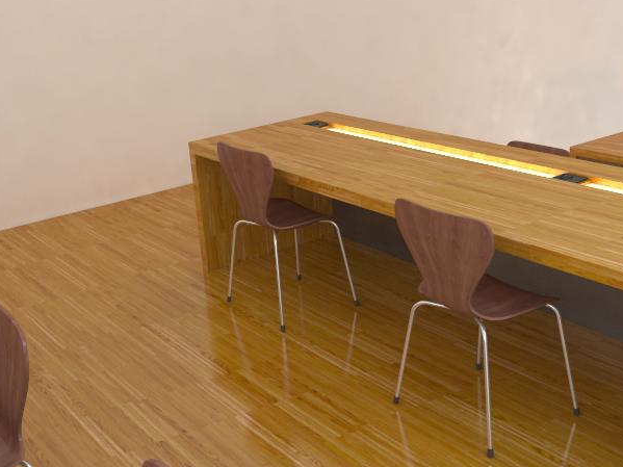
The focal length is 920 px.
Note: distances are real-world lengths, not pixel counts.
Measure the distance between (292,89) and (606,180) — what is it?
3248mm

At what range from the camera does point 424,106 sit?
22.1ft

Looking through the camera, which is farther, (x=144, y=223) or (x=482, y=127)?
(x=482, y=127)

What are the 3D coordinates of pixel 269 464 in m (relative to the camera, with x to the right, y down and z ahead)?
(-0.12, 0.68, 2.67)

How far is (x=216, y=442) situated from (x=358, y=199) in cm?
94

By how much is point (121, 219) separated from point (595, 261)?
3.25m

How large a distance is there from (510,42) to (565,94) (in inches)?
30.9

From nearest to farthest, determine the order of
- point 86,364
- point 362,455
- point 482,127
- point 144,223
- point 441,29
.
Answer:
1. point 362,455
2. point 86,364
3. point 144,223
4. point 441,29
5. point 482,127

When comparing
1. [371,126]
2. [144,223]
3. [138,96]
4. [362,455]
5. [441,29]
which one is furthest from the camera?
[441,29]

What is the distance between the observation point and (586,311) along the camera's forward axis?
11.2ft

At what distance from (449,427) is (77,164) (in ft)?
10.5

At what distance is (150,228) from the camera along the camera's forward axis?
4.92m

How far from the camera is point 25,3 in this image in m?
4.91

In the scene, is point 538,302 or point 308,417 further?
point 308,417

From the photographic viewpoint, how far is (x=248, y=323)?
3.64 meters

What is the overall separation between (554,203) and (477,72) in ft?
14.0

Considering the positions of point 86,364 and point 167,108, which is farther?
point 167,108

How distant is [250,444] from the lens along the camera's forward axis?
110 inches

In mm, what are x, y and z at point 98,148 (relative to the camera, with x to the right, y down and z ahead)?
(-1246, -500, 5334)

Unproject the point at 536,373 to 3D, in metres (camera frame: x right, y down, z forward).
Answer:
(0.74, 0.47, 3.12)

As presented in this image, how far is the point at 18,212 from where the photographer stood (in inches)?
202

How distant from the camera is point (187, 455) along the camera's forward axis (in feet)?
9.01

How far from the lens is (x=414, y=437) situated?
9.11 ft
